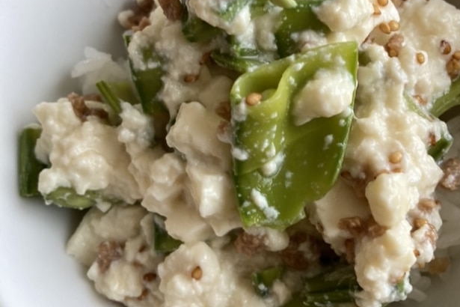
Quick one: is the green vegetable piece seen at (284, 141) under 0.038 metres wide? yep
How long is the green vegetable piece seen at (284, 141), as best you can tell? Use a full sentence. The length of the green vegetable piece seen at (284, 141) is about 0.037 metres.
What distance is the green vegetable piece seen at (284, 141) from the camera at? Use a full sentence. The green vegetable piece seen at (284, 141) has a depth from the camera of 0.221 metres.
